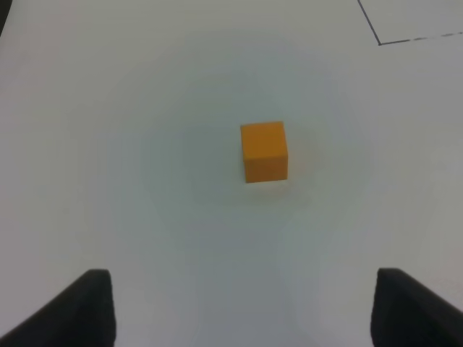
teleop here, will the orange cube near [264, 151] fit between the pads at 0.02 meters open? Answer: No.
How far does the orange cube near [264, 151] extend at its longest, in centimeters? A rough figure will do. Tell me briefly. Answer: At full length, the orange cube near [264, 151] measures close to 6 centimeters.
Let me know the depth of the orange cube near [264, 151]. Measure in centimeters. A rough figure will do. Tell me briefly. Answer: The range from the camera to the orange cube near [264, 151] is 38 centimeters.
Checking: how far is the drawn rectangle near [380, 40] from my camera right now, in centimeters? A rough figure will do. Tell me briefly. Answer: Measured from the camera, the drawn rectangle near [380, 40] is 51 centimeters away.
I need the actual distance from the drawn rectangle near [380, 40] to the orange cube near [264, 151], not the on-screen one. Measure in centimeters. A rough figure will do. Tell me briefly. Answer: distance from the drawn rectangle near [380, 40] to the orange cube near [264, 151] is roughly 24 centimeters
